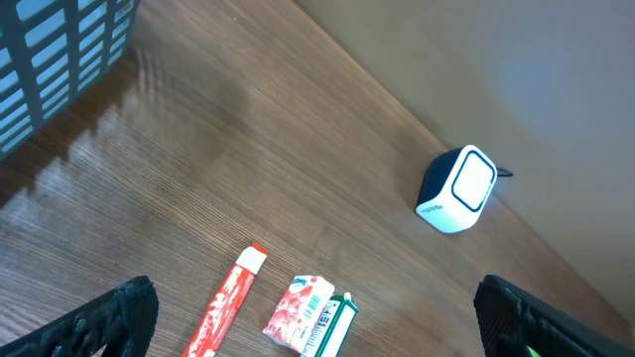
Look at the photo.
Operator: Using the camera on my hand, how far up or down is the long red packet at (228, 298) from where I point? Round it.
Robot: Down 18 centimeters.
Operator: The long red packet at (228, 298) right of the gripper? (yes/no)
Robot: No.
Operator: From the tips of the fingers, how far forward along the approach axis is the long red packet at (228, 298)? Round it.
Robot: Around 17 centimeters.
